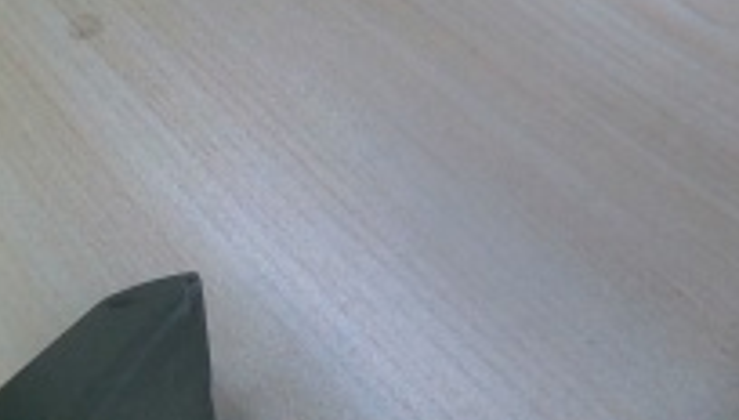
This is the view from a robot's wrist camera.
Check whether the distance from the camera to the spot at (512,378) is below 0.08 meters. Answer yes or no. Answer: no
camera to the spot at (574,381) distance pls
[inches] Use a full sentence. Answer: Along the camera's viewing axis, the spot at (574,381) is 4.1 inches out.
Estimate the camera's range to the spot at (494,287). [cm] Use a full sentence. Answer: The depth of the spot at (494,287) is 11.2 centimeters.
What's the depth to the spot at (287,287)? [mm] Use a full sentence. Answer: The range from the camera to the spot at (287,287) is 115 millimeters.
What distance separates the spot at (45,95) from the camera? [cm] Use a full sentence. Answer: The spot at (45,95) is at a depth of 14.0 centimeters.
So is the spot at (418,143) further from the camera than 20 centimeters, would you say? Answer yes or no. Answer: no
